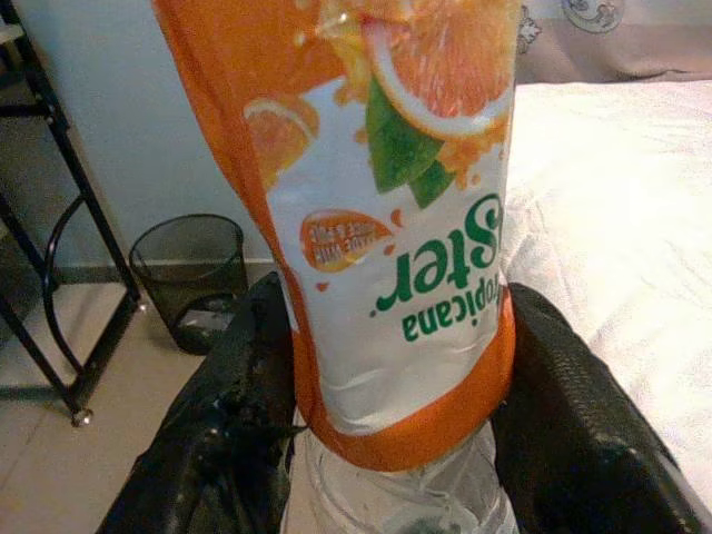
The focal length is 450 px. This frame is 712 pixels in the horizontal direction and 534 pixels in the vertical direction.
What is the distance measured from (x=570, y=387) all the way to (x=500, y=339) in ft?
0.037

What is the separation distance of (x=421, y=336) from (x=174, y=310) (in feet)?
3.526

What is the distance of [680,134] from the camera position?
0.561 meters

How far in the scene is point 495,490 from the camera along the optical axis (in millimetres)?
81

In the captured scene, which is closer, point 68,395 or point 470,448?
point 470,448

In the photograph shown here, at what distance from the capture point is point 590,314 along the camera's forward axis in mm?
342

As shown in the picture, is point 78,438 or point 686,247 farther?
point 78,438

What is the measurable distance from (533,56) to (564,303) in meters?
0.547

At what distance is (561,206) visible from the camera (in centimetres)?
45.5

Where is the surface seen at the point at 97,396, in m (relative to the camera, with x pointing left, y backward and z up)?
(0.548, -0.956, -0.279)

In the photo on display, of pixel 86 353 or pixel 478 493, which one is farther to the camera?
pixel 86 353

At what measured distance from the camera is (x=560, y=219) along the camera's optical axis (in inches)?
17.30

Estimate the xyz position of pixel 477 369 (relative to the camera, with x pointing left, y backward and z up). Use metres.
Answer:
(-0.018, -0.067, -0.016)

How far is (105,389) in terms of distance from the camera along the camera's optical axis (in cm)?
97.2

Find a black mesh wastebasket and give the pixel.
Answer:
(191, 273)

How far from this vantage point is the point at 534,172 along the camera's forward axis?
522 millimetres

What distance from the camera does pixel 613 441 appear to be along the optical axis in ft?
0.187

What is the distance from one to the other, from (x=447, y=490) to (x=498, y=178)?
53 millimetres
